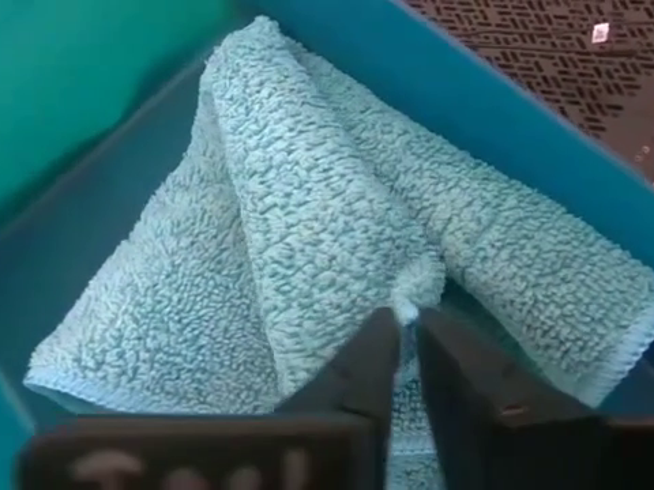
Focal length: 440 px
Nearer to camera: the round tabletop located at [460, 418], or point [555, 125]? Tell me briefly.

The camera can't see the round tabletop from here.

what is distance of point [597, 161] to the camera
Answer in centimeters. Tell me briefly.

Looks like 9.2cm.

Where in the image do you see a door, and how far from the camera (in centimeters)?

I don't see a door.

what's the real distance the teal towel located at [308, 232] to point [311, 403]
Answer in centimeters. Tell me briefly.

About 6.6cm apart.

